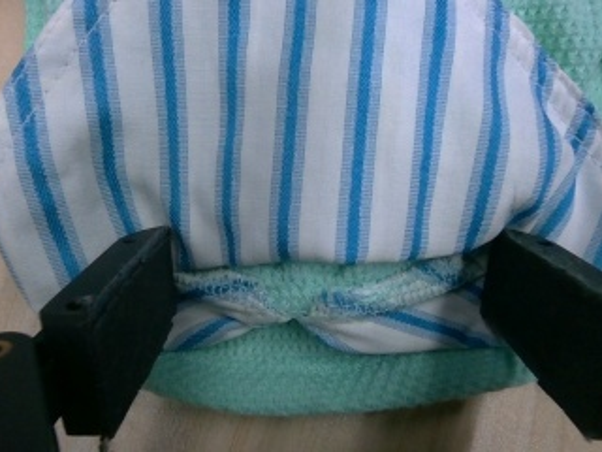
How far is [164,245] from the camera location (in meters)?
0.082

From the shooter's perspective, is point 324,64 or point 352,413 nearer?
point 324,64

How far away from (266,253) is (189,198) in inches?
0.76

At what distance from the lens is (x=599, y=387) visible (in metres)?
0.065

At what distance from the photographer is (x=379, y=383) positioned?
0.098 metres

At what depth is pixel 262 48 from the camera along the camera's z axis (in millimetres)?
77

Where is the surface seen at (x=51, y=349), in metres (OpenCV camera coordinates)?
(-0.037, 0.018, 0.060)

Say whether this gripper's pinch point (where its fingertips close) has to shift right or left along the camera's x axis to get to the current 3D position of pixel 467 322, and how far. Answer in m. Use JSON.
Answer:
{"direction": "right", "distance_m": 0.029}

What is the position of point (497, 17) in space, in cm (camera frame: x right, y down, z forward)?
(3.9, -4.1, 8.1)

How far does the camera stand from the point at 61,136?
0.078 metres

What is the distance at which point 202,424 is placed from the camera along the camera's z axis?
100 mm

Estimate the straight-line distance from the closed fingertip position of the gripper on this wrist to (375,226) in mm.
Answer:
33

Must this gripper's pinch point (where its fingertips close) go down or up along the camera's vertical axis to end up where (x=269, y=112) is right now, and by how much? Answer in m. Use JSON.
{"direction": "up", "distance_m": 0.030}

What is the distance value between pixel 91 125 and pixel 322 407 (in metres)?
0.082

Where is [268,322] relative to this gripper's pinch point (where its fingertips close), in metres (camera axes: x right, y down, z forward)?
(-0.015, 0.014, -0.023)

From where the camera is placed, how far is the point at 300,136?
8.0cm

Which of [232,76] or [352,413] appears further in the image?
[352,413]

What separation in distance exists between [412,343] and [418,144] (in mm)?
43

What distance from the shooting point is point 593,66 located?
0.292 ft

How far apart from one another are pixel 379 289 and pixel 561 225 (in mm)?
41

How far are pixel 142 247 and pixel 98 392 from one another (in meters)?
0.027

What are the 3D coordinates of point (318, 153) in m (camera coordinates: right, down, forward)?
(0.003, -0.014, 0.081)

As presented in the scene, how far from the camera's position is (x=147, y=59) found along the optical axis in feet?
0.255

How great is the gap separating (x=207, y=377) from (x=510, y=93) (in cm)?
8.9

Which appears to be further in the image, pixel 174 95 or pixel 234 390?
pixel 234 390
